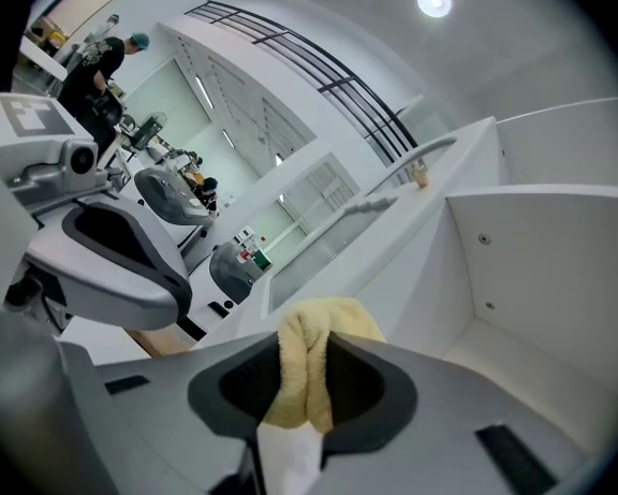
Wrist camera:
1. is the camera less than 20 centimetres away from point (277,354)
Yes
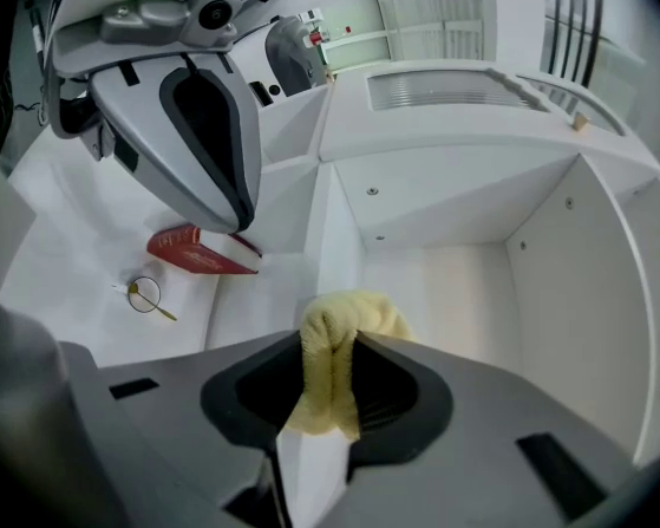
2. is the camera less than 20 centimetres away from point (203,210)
Yes
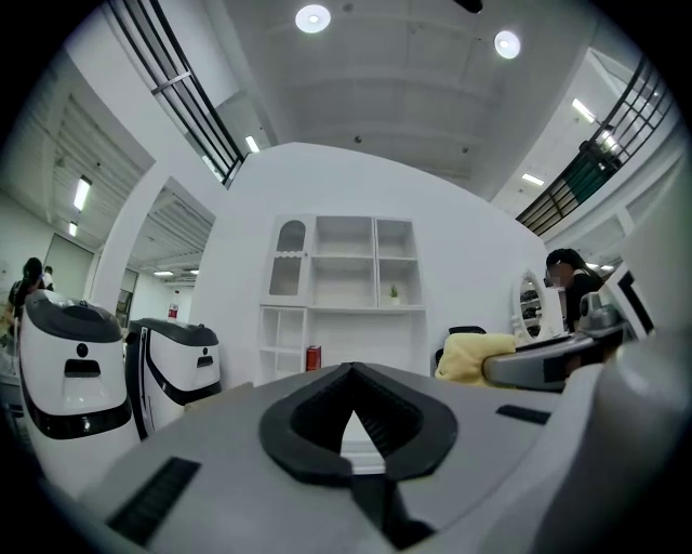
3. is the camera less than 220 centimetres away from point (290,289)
Yes
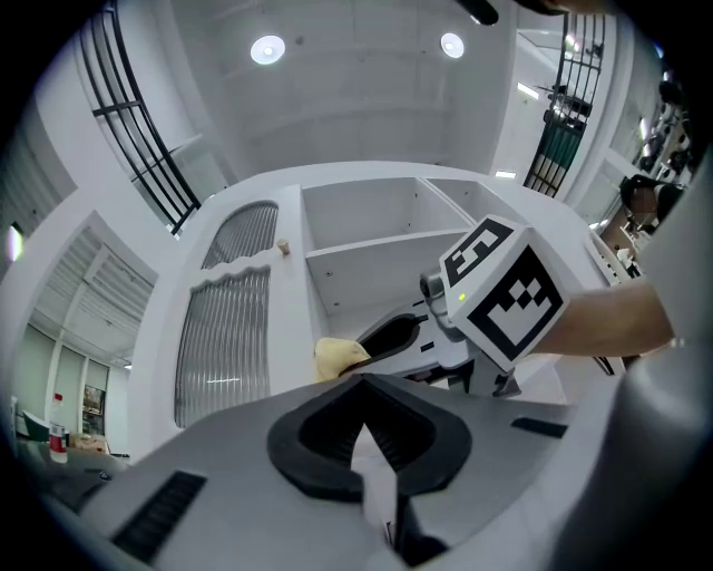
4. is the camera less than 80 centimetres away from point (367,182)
Yes
